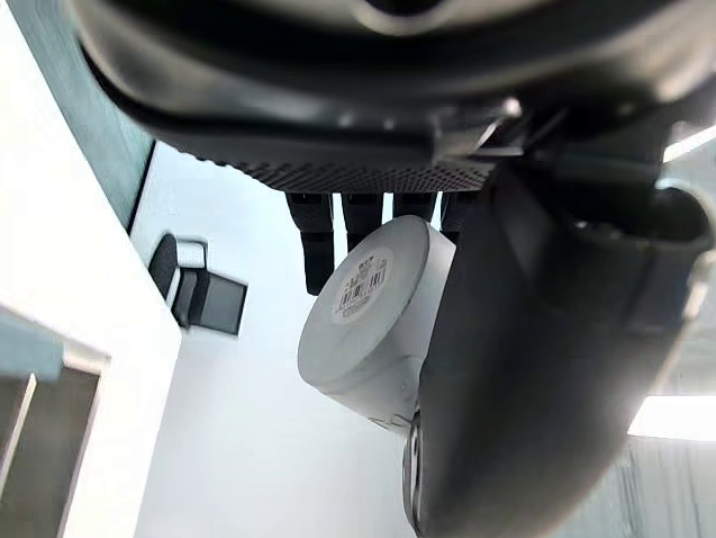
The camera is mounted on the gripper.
### Is the point at (502, 517) more distant from the camera than 1.8 inches? Write 1 for yes and 0 for no.
1

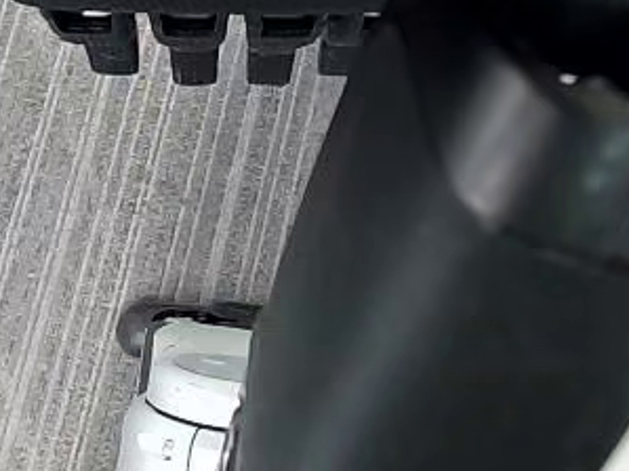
### Is the point at (339, 425) more distant from the camera than 5 inches? Write 1 for yes and 0 for no.
0

